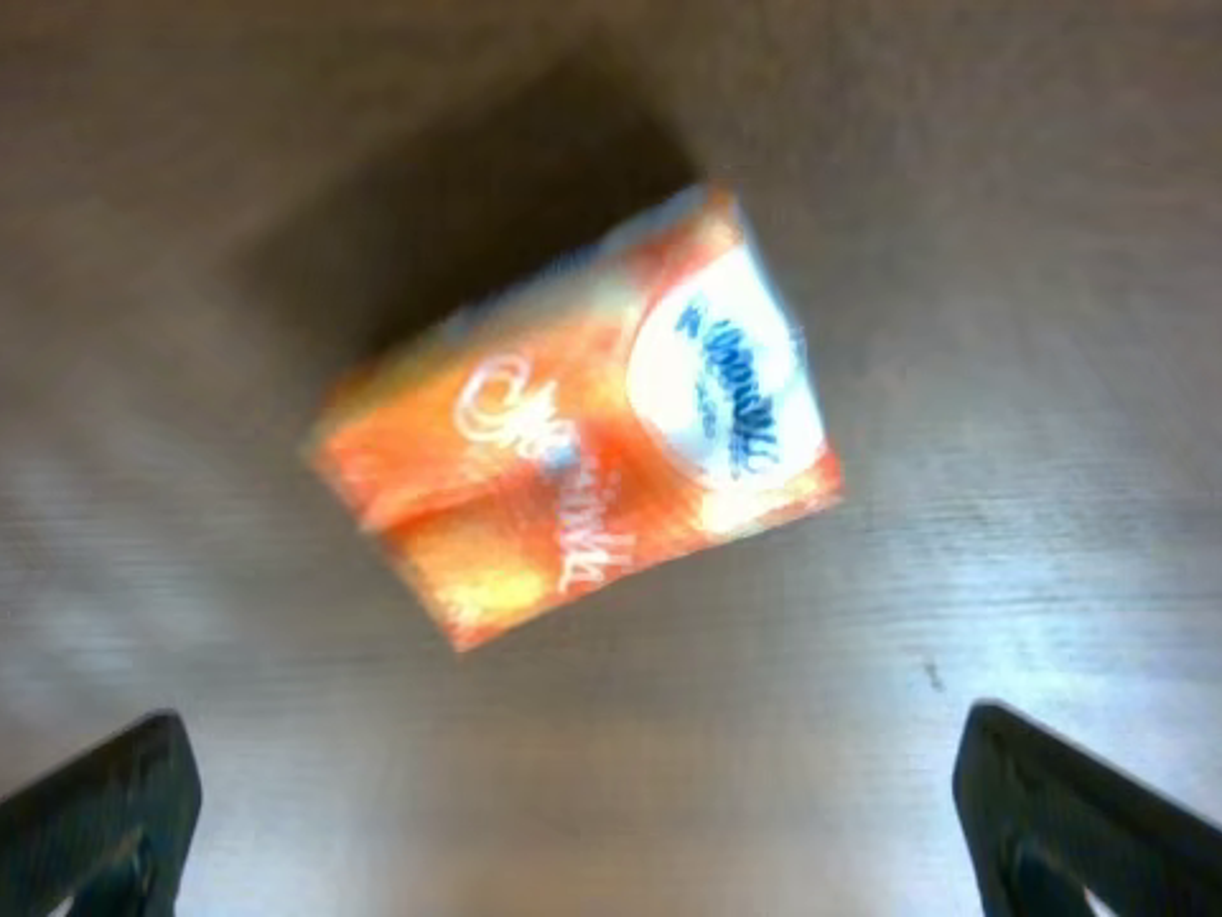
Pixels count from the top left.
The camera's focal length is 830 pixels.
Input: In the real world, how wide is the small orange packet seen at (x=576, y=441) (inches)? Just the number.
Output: 2.0
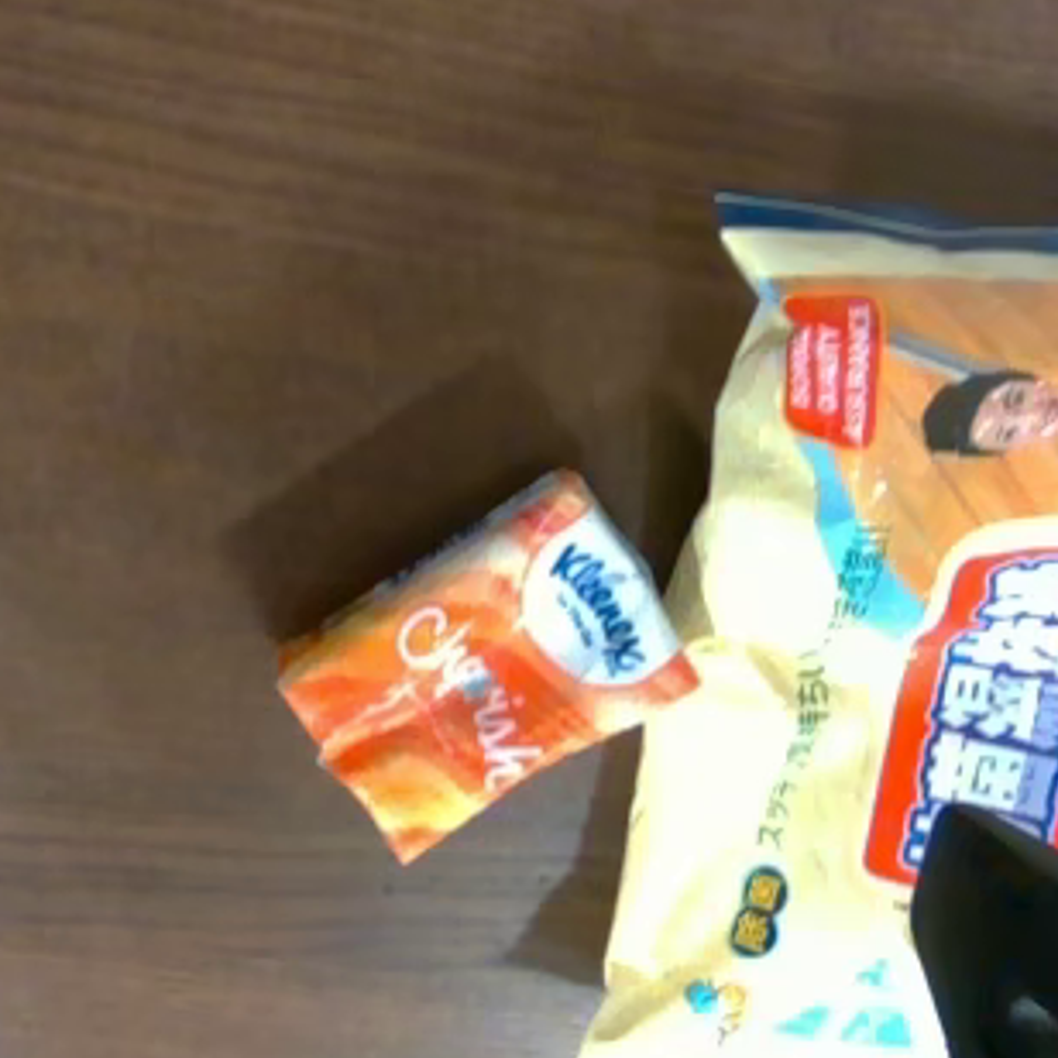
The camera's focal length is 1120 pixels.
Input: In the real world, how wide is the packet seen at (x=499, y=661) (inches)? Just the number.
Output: 1.9
